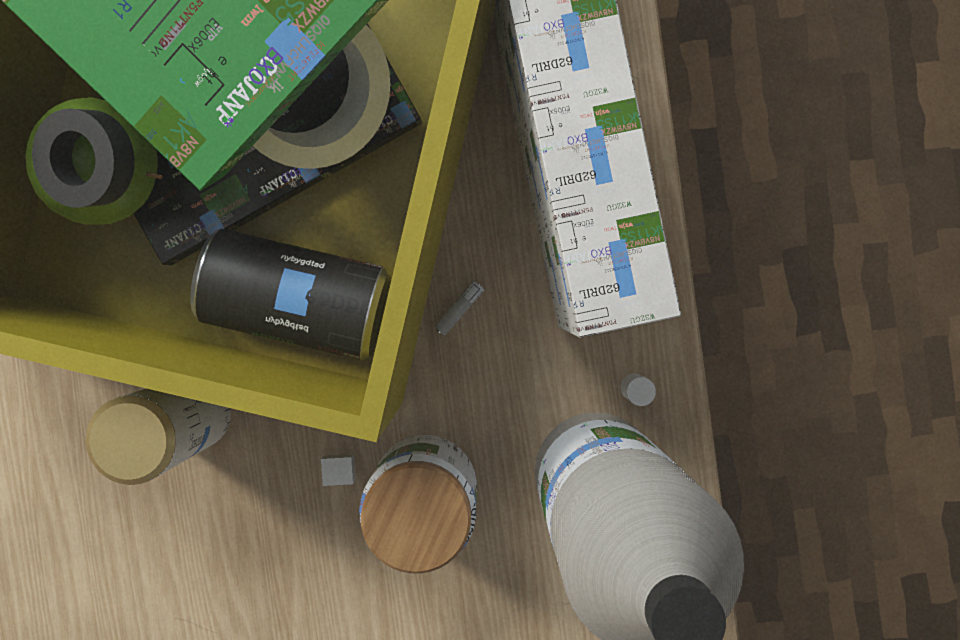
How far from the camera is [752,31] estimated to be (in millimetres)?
1455

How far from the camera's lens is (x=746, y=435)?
147.6cm

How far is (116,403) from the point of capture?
1.817 ft

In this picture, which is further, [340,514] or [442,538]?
[340,514]

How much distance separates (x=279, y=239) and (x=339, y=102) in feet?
0.351

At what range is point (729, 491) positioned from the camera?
1479 millimetres

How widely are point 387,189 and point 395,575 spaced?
28.1 cm

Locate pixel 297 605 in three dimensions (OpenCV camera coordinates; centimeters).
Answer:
(-13.4, 20.9, 69.2)

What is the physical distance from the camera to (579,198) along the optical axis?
0.529 metres

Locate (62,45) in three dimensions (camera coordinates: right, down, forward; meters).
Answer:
(-0.233, -0.153, 0.527)

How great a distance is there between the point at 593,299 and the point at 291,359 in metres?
0.255

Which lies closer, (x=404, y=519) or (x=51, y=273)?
(x=404, y=519)

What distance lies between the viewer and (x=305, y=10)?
50.8cm

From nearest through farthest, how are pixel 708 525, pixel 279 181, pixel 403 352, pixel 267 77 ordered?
1. pixel 708 525
2. pixel 267 77
3. pixel 403 352
4. pixel 279 181

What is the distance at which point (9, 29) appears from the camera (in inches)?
23.28

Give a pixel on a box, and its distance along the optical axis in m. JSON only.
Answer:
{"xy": [586, 163], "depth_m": 0.528}

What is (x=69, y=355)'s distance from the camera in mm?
516

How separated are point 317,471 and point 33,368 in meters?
0.219
